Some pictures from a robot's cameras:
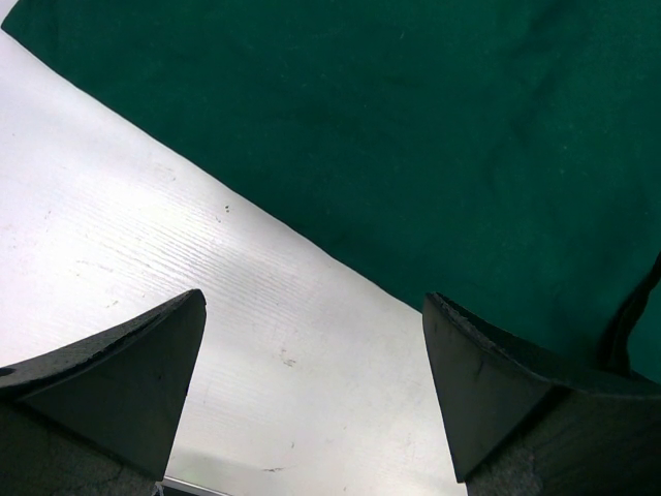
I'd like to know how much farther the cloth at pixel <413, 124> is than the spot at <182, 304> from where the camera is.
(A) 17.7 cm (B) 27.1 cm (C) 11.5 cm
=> (A) 17.7 cm
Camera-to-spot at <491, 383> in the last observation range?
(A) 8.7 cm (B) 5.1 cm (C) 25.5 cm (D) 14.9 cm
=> (A) 8.7 cm
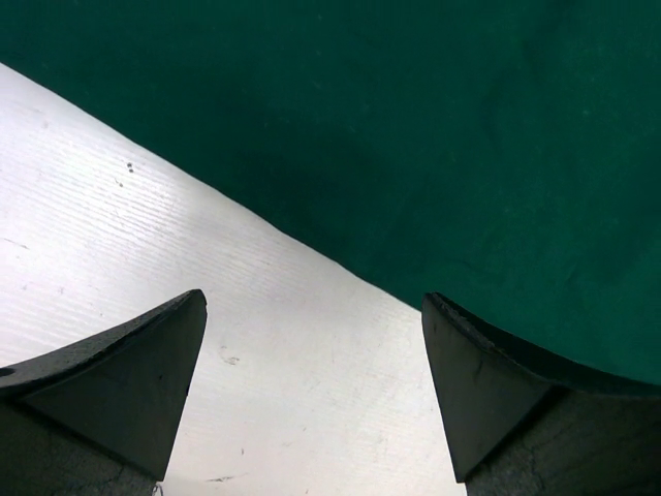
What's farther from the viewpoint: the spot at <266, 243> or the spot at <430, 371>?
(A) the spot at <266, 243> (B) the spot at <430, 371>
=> (B) the spot at <430, 371>
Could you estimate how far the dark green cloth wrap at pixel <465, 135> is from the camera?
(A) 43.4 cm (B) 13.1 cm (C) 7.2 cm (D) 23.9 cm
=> (D) 23.9 cm
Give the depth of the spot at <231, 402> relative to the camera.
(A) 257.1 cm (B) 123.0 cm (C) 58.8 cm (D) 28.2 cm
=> (D) 28.2 cm
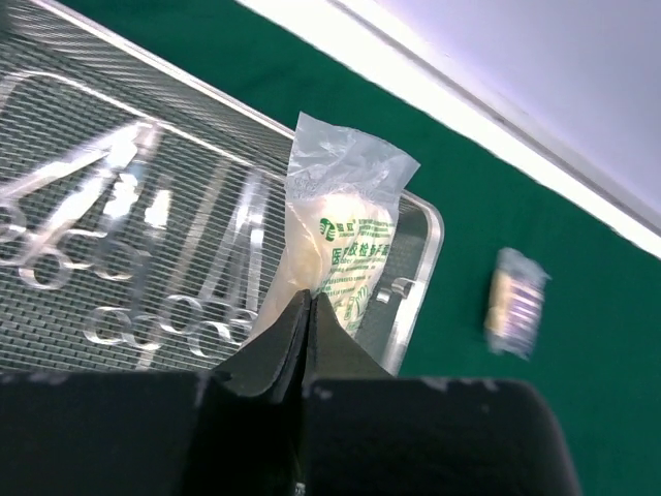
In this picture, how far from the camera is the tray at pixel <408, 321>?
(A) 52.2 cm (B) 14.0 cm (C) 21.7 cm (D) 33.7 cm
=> (D) 33.7 cm
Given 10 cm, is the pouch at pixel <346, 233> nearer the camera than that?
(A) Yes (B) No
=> (B) No
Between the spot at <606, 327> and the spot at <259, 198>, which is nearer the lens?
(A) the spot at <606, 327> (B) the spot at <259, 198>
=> (B) the spot at <259, 198>
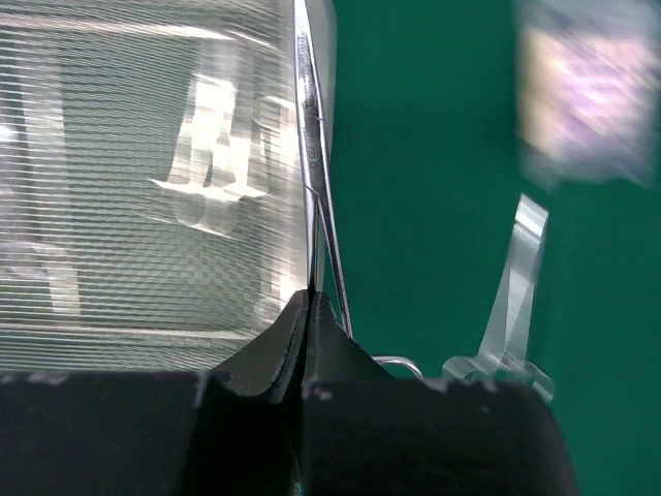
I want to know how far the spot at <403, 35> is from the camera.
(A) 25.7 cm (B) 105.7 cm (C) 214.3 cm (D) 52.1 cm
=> (A) 25.7 cm
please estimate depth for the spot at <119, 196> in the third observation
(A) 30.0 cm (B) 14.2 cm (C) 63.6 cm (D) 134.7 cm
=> (A) 30.0 cm
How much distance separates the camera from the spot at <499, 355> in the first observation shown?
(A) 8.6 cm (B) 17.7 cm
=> (A) 8.6 cm
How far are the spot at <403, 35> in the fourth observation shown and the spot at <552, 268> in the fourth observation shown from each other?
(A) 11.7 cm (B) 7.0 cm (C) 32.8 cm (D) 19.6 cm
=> (D) 19.6 cm
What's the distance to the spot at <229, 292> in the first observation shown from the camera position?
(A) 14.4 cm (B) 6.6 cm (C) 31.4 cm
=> (C) 31.4 cm
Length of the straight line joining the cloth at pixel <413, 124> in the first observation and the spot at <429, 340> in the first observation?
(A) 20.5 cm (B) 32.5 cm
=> (A) 20.5 cm
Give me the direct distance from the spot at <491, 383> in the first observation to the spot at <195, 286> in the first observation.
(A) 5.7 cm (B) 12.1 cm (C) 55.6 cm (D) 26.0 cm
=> (D) 26.0 cm
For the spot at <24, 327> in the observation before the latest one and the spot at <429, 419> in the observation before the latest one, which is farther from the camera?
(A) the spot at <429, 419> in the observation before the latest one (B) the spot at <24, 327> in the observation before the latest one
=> (B) the spot at <24, 327> in the observation before the latest one
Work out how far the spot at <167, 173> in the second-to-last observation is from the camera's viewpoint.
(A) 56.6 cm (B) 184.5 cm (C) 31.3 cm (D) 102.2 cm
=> (C) 31.3 cm
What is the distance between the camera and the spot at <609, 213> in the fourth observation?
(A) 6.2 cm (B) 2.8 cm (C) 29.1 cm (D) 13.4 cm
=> (C) 29.1 cm
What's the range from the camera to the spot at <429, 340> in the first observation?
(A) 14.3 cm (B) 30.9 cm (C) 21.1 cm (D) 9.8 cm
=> (A) 14.3 cm
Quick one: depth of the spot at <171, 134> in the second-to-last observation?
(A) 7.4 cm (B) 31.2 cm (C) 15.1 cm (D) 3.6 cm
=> (B) 31.2 cm
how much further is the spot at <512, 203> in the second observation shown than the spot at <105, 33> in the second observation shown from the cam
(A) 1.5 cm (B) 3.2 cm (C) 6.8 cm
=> (C) 6.8 cm
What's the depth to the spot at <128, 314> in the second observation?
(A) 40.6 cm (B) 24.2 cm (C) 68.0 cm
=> (B) 24.2 cm
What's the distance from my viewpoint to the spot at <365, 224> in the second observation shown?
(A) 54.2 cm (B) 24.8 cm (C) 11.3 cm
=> (B) 24.8 cm
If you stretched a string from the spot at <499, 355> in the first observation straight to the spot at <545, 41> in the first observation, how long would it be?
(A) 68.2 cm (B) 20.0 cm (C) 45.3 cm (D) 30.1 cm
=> (D) 30.1 cm
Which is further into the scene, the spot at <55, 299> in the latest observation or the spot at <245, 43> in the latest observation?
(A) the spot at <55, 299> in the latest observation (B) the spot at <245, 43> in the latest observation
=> (A) the spot at <55, 299> in the latest observation
